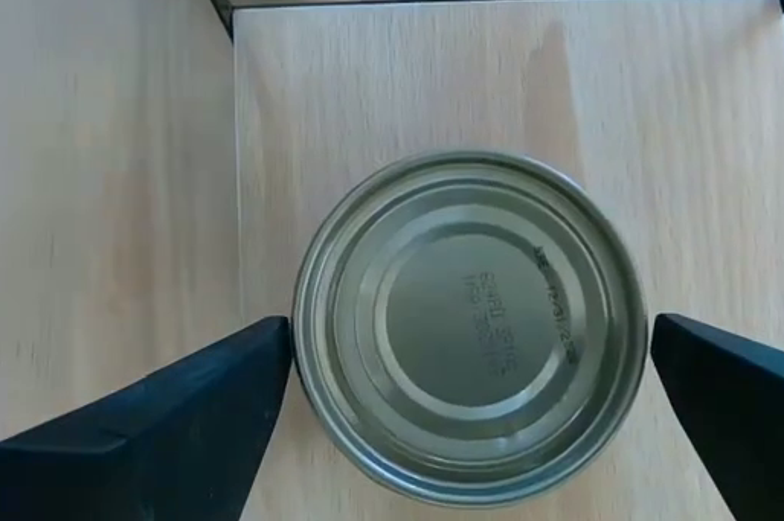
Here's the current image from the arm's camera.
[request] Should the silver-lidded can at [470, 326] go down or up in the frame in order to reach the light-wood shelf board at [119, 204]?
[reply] up
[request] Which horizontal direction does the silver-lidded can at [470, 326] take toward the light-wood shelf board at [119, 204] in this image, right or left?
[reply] left
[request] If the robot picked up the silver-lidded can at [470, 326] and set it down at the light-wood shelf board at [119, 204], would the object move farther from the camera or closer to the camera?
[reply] farther
